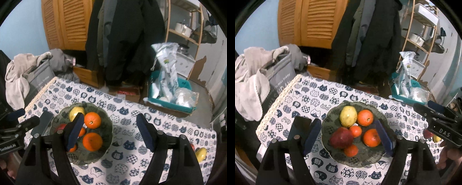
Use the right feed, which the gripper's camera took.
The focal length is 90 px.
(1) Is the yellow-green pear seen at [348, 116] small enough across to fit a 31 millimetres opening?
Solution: No.
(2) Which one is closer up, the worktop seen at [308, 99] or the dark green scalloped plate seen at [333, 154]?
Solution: The dark green scalloped plate.
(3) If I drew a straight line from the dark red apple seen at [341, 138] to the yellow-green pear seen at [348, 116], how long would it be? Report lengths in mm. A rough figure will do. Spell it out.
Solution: Eighty-three millimetres.
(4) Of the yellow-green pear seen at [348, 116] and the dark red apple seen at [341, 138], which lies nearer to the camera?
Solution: The dark red apple.
